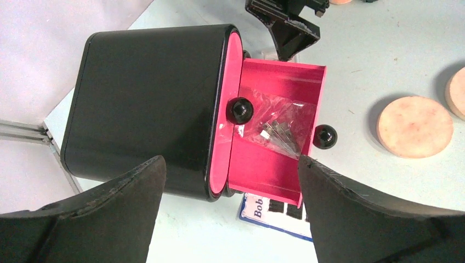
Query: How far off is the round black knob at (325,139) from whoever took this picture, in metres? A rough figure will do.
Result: about 0.28 m
